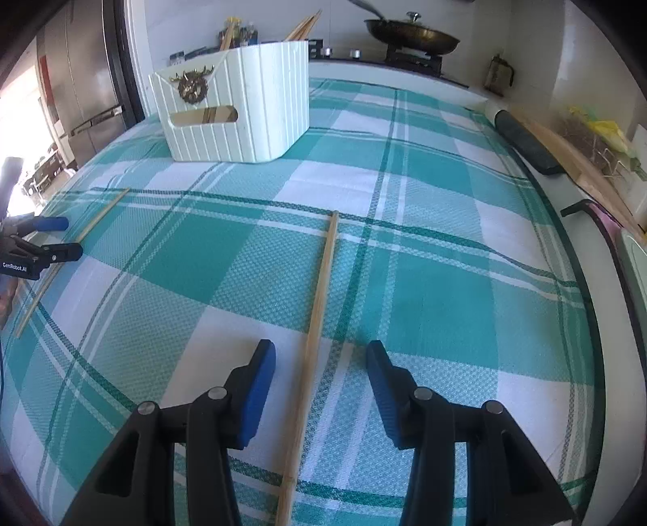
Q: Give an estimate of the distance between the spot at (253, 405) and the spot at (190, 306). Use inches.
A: Around 3.4 in, point to point.
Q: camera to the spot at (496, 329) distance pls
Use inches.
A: The spot at (496, 329) sits about 5.0 in away.
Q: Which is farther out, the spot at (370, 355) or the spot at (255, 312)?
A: The farther one is the spot at (255, 312).
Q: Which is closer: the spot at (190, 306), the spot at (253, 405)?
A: The spot at (253, 405) is closest.
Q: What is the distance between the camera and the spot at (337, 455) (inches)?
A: About 3.7 in from the camera.
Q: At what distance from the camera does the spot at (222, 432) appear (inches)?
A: 2.4 in.
